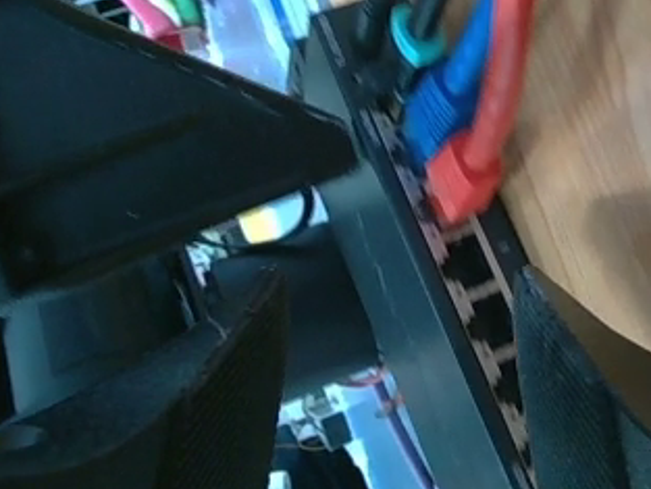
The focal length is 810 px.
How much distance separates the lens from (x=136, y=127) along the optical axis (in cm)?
17.7

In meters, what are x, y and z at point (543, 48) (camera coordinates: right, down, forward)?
(0.039, -0.035, 0.137)

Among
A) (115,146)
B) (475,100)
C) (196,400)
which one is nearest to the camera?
(196,400)

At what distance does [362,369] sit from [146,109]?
171 mm

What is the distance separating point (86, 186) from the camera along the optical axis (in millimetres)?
176

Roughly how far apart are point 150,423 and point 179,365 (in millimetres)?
20

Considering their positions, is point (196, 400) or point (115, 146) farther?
point (115, 146)

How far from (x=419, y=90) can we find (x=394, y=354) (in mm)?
108

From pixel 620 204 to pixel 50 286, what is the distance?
0.371ft

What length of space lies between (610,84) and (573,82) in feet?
0.04

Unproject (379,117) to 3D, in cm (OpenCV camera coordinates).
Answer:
(1.3, -3.0, 19.1)

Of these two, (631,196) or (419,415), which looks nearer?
(631,196)

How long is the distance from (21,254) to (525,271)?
103 millimetres

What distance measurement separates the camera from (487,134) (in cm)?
13.7

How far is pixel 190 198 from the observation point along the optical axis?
0.599ft

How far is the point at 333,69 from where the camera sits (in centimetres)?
19.4

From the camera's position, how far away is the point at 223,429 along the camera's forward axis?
92 mm

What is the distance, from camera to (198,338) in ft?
0.36

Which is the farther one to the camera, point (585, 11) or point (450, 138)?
point (450, 138)

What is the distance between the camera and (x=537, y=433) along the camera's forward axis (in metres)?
0.11

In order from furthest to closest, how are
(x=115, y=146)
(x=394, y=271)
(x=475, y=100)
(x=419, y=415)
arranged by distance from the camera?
(x=419, y=415) → (x=394, y=271) → (x=115, y=146) → (x=475, y=100)

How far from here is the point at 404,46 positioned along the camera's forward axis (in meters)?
0.16

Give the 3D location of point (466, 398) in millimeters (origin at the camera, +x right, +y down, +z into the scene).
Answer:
(32, 34, 183)
